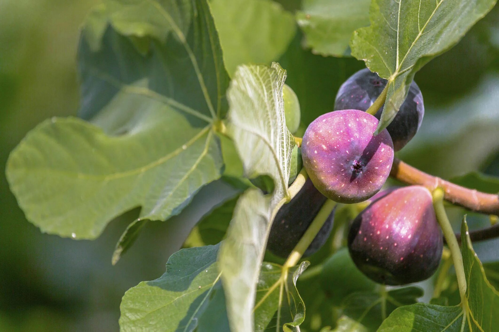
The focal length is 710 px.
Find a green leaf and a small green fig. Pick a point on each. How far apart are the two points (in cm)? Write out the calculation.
Green leaf: at (261, 124), depth ≈ 32.6 cm
Small green fig: at (291, 108), depth ≈ 40.7 cm
Difference in the image plane ≈ 2.3 cm
Depth difference = 40.7 - 32.6 = 8.1 cm
Distance = sqrt(difference in the image plane^2 + depth difference^2) = sqrt(2.3^2 + 8.1^2) = 8.4 cm
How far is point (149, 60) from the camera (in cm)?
52.2
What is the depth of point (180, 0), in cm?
45.6
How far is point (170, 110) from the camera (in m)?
0.510
